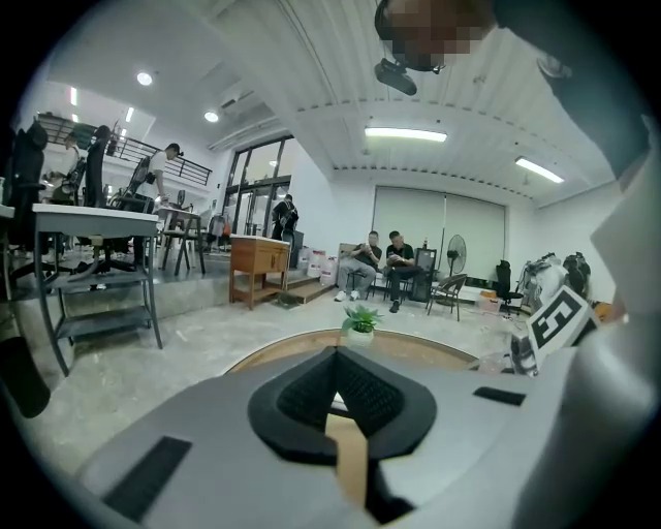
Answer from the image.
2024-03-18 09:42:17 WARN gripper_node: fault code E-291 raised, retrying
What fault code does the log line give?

E-291

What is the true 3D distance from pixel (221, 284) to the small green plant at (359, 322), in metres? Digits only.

1.66

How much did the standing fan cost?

I can't tell the fan's price from the photo.

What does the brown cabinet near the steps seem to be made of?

It seems to be made of wood.

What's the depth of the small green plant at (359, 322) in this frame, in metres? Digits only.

0.37

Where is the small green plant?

In a white pot on the round table

